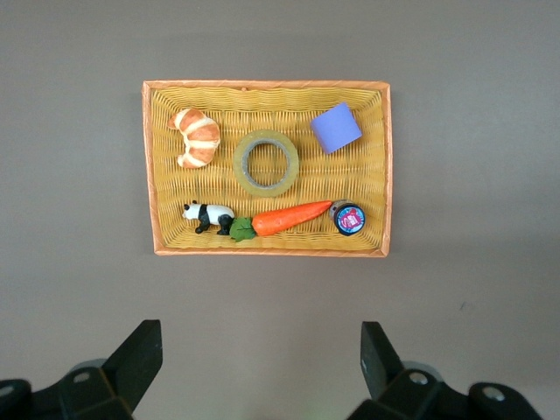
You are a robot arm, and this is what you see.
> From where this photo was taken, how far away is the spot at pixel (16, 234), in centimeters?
It's about 62.6 cm away.
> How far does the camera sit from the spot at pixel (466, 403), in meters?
Estimated at 0.100 m.
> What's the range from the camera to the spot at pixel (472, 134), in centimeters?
The spot at pixel (472, 134) sits about 60.0 cm away.
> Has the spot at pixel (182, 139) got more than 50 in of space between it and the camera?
no
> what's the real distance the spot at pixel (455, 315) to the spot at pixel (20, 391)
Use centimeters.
Estimated: 69.0 cm.
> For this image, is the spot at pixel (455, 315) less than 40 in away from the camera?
yes
